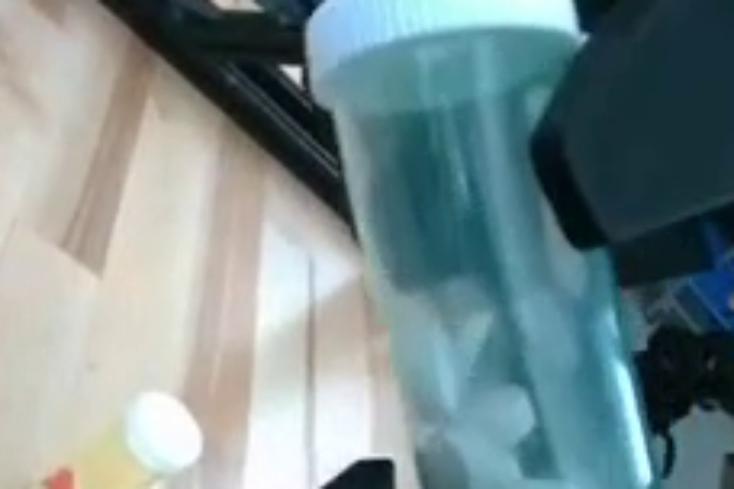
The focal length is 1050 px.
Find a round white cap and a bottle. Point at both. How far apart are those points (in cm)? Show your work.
Round white cap: at (162, 435), depth ≈ 33.3 cm
Bottle: at (449, 36), depth ≈ 9.2 cm
Offset in the image plane ≈ 11.5 cm
Depth offset = 33.3 - 9.2 = 24.1 cm
Distance = √(offset in the image plane² + depth offset²) = √(11.5² + 24.1²) = 26.7 cm
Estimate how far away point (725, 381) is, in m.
0.791
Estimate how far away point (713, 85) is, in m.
0.107
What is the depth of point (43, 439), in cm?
37.2
